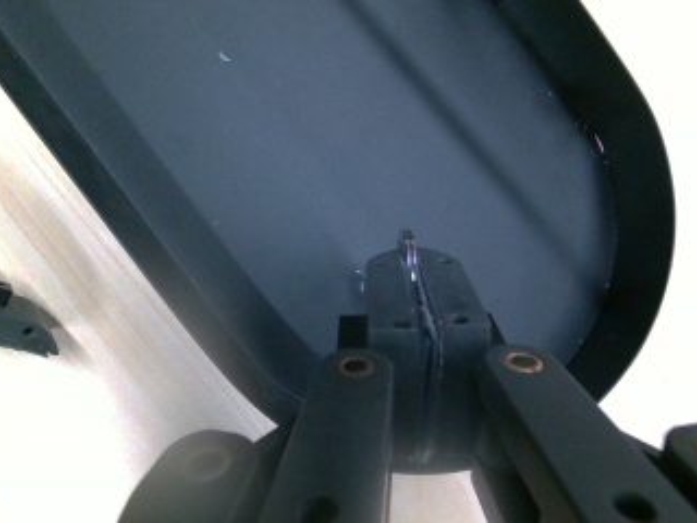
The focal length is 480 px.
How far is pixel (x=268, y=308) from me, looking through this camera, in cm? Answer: 16.7 centimetres
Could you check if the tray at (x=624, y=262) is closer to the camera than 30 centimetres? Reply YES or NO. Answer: YES
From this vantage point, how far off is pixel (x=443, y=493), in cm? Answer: 16.8 centimetres
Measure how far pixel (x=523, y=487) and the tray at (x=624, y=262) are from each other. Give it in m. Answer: 0.126 metres
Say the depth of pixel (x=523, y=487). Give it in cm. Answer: 6.5 centimetres
